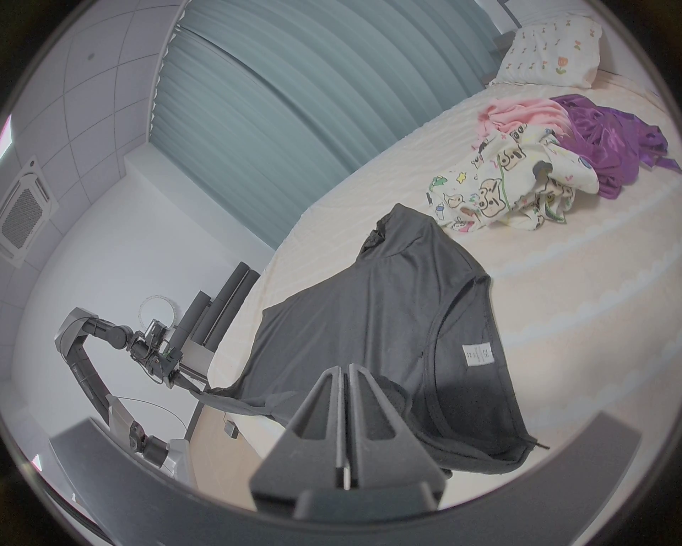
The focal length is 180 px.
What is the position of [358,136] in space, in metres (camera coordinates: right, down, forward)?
(0.138, -1.081, 1.254)

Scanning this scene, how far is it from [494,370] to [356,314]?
212 mm

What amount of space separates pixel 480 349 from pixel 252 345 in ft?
2.01

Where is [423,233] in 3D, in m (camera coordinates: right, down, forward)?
(0.134, -0.064, 0.279)

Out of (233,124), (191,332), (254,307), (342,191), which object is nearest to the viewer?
(254,307)

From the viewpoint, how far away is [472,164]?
0.23 meters

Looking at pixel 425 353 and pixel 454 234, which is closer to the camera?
pixel 425 353

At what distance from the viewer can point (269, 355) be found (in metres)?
0.42

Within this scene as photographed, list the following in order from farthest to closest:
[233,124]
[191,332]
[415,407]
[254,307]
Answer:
[191,332] > [233,124] > [254,307] > [415,407]

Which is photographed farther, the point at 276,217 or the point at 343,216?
the point at 276,217

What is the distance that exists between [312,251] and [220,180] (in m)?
2.09

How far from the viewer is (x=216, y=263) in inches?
83.49

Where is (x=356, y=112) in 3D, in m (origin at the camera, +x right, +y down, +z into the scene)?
(0.117, -1.205, 1.105)

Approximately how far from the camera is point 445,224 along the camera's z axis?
27.2cm

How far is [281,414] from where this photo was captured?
0.803ft

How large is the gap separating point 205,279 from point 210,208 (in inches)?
38.13

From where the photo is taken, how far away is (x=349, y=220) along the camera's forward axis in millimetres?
609

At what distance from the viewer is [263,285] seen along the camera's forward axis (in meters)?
0.90

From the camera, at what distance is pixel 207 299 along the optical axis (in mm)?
1895

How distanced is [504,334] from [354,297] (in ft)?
0.78

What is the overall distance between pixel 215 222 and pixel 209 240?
256 millimetres

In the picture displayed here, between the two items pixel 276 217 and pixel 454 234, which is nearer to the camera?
pixel 454 234

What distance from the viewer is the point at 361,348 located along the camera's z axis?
251mm
